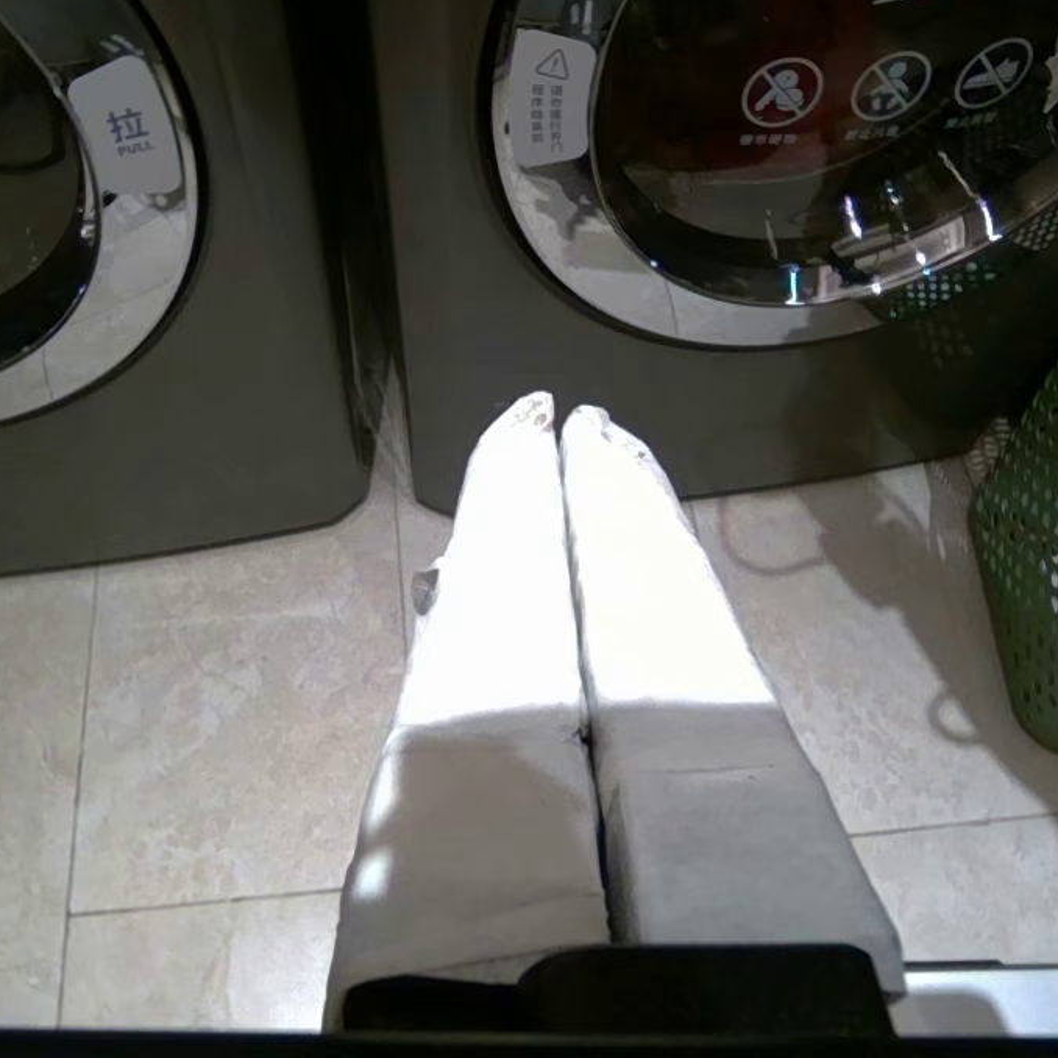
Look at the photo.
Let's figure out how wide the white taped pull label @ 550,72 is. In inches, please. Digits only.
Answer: 2.0
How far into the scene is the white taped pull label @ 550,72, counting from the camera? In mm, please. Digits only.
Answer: 640
